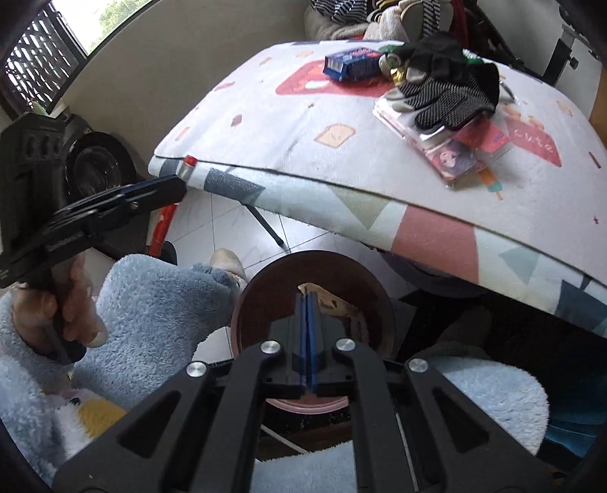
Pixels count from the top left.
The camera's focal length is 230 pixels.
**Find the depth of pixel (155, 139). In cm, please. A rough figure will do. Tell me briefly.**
Depth: 107 centimeters.

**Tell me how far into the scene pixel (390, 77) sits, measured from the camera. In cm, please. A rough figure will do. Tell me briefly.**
About 29 centimeters from the camera.

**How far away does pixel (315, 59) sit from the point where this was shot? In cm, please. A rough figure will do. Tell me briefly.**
Looks like 42 centimeters.

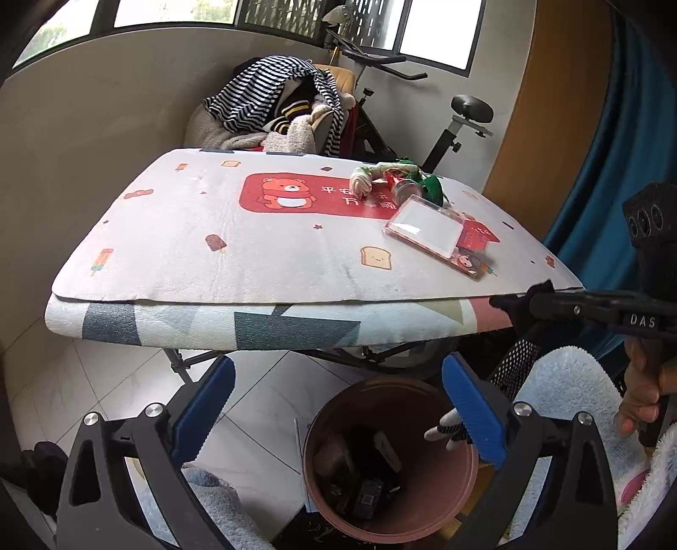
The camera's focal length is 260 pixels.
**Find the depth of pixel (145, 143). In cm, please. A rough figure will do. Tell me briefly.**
Depth: 71 centimeters.

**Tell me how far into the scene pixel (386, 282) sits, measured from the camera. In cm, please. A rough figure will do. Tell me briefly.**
About 29 centimeters from the camera.

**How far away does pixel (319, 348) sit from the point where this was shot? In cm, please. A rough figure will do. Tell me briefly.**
Looks like 23 centimeters.

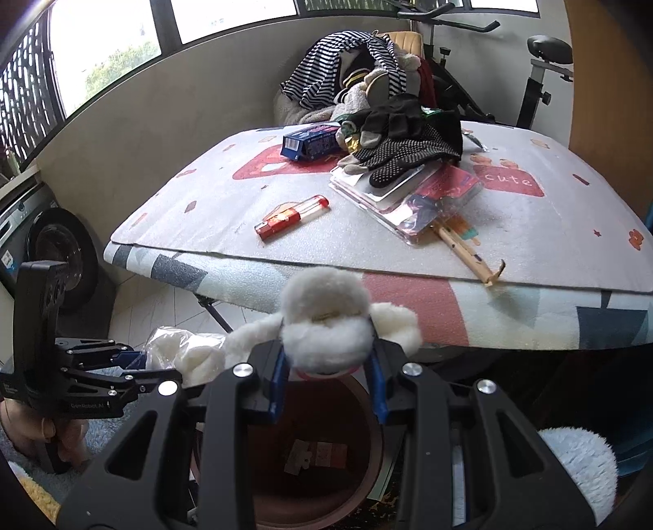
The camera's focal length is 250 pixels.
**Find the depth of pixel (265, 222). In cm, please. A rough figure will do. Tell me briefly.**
Depth: 25 centimeters.

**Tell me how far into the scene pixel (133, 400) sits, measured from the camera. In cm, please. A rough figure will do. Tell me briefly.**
About 12 centimeters from the camera.

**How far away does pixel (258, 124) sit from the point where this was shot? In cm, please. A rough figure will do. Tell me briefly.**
Looks like 108 centimeters.

